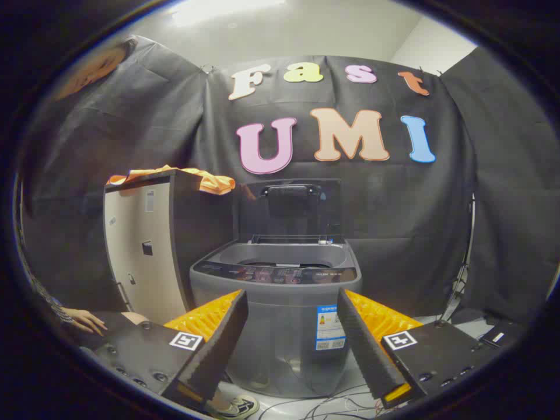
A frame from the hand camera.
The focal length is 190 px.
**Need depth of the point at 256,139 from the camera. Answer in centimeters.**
84.2cm

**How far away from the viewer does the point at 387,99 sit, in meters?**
0.683m

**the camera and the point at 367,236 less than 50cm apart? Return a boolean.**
False

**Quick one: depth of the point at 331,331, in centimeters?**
31.8cm

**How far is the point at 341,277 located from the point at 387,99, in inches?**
37.5in

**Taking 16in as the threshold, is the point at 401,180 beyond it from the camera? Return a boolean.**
True

